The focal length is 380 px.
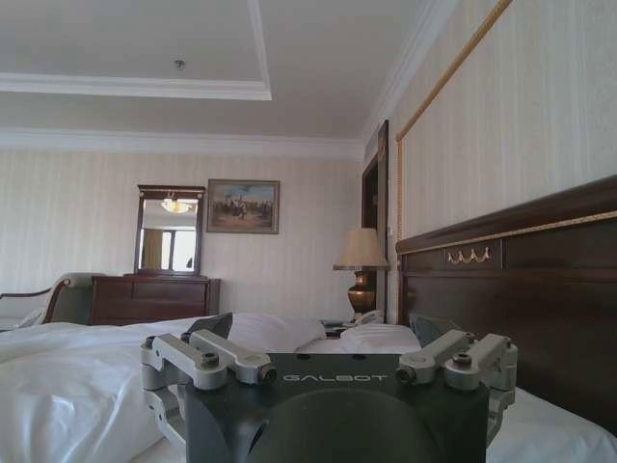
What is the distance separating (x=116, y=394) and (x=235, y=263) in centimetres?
327.3

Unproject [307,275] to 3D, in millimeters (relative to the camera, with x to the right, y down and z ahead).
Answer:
(29, 441, 4041)

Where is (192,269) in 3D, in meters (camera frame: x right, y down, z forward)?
(-1.180, 0.375, 3.982)

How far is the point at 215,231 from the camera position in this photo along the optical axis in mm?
4065

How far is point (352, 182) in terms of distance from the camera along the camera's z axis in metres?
4.153

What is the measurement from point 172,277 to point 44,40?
208.7cm

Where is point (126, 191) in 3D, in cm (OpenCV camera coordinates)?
(-192.7, -46.2, 408.7)

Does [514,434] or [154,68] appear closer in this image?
[514,434]

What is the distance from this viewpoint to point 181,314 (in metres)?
3.523

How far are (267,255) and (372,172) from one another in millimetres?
1393

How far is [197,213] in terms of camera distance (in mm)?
4051

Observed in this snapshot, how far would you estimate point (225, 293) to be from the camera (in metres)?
4.003

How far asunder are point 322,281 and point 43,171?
128.08 inches

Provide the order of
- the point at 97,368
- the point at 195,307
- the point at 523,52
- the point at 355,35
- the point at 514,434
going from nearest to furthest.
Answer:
1. the point at 514,434
2. the point at 97,368
3. the point at 523,52
4. the point at 355,35
5. the point at 195,307

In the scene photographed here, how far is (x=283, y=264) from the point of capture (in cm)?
404.8

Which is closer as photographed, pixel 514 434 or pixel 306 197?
pixel 514 434

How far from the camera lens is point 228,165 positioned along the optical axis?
163.23 inches

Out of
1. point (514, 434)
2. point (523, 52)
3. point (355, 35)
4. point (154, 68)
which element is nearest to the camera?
point (514, 434)

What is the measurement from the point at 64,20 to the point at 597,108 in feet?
9.673

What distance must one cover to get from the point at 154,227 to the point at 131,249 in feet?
1.127

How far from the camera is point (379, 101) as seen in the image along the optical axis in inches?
126.12

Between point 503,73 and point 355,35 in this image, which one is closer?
point 503,73

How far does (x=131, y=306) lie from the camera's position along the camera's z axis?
138.33 inches
